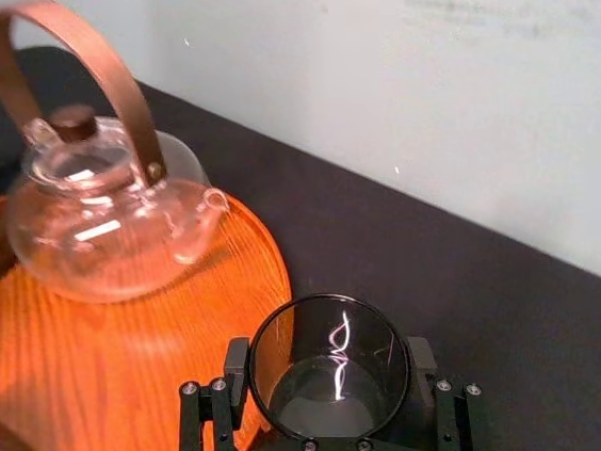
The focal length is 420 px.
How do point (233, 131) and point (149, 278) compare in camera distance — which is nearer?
point (149, 278)

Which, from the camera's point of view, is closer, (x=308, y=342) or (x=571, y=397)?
(x=308, y=342)

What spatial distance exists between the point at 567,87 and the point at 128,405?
0.335m

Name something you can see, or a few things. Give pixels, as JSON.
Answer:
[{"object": "dark smoky cylindrical glass", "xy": [329, 373]}]

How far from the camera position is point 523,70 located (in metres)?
0.272

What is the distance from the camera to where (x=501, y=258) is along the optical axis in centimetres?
32.7

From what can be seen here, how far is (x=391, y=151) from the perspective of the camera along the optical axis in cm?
38.5

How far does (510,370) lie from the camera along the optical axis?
0.842 ft

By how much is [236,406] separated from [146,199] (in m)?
0.167

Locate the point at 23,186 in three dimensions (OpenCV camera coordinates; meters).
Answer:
(-0.191, -0.027, 0.293)

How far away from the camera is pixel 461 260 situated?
32.8 cm

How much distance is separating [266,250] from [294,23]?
0.682ft

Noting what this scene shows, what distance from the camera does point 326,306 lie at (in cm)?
19.3

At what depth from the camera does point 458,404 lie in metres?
0.148

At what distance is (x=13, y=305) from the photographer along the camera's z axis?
31.4 centimetres

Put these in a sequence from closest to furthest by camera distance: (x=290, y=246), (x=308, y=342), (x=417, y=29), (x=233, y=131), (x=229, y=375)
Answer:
(x=229, y=375), (x=308, y=342), (x=417, y=29), (x=290, y=246), (x=233, y=131)

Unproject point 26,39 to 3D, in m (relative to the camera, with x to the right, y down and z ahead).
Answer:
(-0.533, -0.361, 0.826)

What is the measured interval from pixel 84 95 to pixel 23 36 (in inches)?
14.76
